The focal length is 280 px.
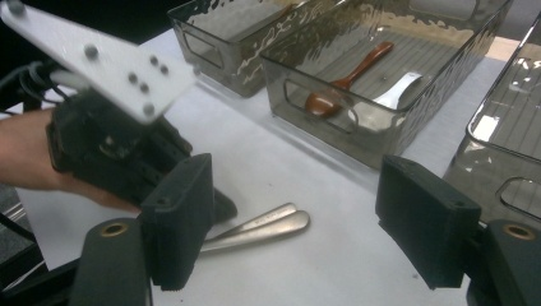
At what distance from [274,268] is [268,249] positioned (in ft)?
0.053

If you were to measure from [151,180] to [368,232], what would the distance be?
0.559 feet

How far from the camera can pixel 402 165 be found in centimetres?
8.9

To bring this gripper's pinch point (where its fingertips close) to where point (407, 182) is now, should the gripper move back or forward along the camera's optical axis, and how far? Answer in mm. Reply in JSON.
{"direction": "back", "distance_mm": 31}

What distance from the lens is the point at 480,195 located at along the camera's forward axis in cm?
19.8

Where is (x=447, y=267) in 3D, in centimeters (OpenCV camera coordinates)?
(4.5, 2.9, 7.0)

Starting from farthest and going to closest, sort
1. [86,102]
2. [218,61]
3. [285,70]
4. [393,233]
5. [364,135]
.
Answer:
[218,61] > [285,70] > [364,135] > [86,102] > [393,233]

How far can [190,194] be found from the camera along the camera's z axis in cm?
7.5

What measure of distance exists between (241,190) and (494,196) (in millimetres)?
198

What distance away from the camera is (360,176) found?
0.848 feet

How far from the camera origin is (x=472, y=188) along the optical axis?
19.9 centimetres

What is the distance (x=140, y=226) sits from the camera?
0.212ft

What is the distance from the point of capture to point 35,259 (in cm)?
37.7

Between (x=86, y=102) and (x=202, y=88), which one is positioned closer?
(x=86, y=102)

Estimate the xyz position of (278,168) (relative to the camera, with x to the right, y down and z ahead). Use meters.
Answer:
(0.009, 0.016, 0.277)

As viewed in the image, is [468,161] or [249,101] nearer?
[468,161]

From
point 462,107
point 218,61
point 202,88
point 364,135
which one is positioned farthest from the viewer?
point 202,88

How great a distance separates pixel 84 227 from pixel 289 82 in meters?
0.236

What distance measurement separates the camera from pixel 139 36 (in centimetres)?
58.3

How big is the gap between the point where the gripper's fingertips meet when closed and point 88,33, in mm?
119

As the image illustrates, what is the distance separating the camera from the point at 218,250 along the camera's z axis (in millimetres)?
230

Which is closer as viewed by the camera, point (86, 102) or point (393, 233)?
point (393, 233)

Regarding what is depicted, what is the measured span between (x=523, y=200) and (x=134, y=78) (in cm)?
25.0

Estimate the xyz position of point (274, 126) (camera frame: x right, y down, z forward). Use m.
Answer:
(0.005, -0.030, 0.318)

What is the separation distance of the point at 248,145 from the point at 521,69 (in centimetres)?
32.8

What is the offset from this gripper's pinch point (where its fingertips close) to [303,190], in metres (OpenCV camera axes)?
(0.022, 0.028, 0.145)

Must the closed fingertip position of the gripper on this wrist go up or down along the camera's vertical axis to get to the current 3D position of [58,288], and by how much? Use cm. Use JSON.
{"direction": "down", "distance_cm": 2.2}
